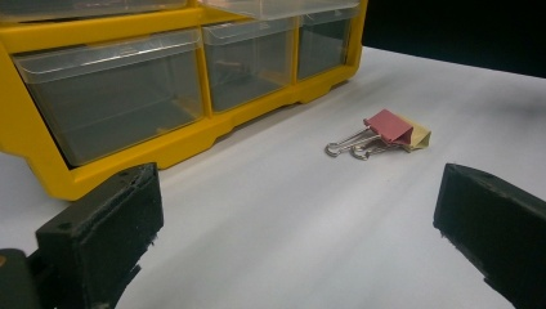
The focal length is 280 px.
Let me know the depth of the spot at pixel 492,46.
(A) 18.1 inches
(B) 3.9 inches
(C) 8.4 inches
A
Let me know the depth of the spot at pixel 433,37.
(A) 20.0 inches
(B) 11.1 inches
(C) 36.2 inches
A
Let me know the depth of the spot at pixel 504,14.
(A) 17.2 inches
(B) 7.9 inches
A
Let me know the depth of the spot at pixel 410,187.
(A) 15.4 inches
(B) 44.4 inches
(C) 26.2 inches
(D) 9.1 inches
D
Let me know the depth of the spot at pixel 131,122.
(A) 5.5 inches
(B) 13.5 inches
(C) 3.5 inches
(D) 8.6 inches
D
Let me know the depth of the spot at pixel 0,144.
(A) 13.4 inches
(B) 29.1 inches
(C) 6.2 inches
C
